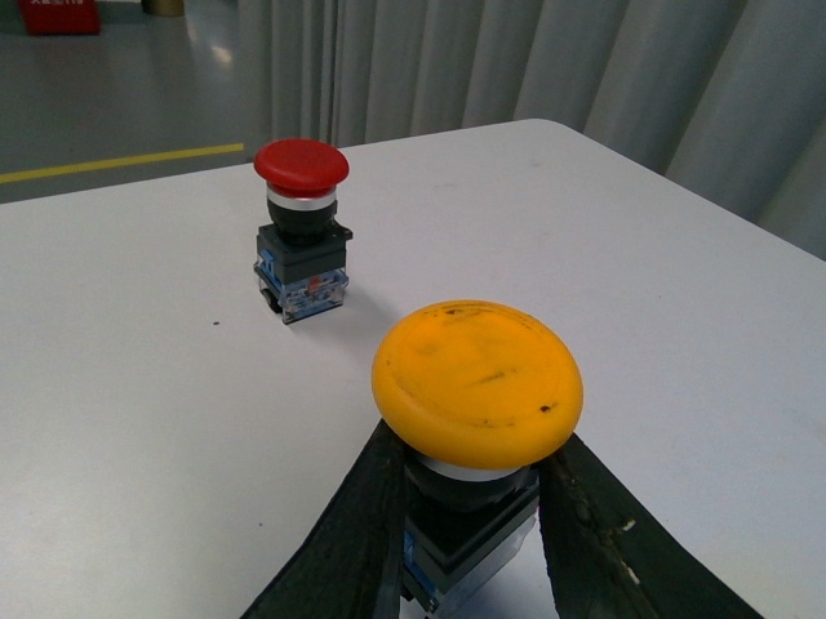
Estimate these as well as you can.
[request] Grasp planning: width of the upright yellow button?
a. 0.024 m b. 0.036 m c. 0.080 m d. 0.054 m
[reply] b
[request] Which is nearest the camera out of the red-capped switch and the upright yellow button?
a. the red-capped switch b. the upright yellow button
[reply] b
